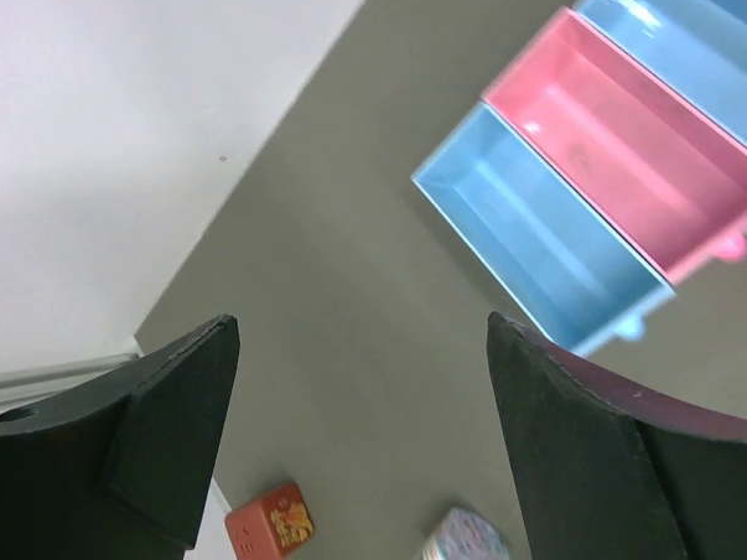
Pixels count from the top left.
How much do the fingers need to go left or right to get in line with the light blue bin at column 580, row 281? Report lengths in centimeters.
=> right: 16.6 cm
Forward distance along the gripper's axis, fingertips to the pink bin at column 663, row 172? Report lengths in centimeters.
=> 18.6 cm
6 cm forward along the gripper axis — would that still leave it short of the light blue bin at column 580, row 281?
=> yes
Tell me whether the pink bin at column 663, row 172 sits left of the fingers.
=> no
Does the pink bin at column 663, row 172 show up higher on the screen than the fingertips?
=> yes
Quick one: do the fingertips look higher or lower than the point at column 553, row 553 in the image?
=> higher
